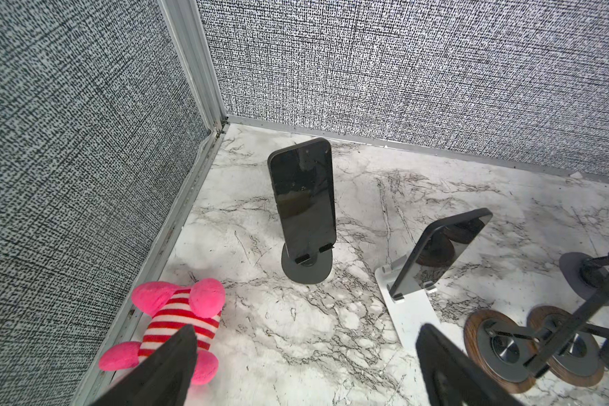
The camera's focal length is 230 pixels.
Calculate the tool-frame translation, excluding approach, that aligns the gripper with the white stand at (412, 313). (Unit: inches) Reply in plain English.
The alignment correction needed for the white stand at (412, 313) in the gripper frame is 6.2 inches right and 7.4 inches down.
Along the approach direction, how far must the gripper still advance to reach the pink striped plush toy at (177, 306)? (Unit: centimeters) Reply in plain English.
Depth-wise, along the approach, the pink striped plush toy at (177, 306) lies in front of the fingers by 13.0 centimeters.
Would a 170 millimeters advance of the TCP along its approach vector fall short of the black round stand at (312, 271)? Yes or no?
yes
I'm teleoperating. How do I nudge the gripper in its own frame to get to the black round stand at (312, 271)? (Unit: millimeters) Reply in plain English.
The fingertips will meet the black round stand at (312, 271) after a gripper-frame move of 15 millimeters right, 156 millimeters down and 217 millimeters forward.
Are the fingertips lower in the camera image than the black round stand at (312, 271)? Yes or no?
Yes.
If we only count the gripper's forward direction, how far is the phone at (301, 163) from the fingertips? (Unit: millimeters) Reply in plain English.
Only counting the approach direction, the phone at (301, 163) is forward of the fingertip plane by 173 millimeters.
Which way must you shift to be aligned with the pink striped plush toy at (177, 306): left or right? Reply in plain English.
To reach the pink striped plush toy at (177, 306), the hand has to go left.
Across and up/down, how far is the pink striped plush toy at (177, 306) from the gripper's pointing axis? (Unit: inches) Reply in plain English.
The in-plane displacement from the gripper axis to the pink striped plush toy at (177, 306) amounts to 5.8 inches left and 5.0 inches down.
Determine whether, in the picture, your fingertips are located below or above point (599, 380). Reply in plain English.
The fingertips appear above point (599, 380) in the picture.
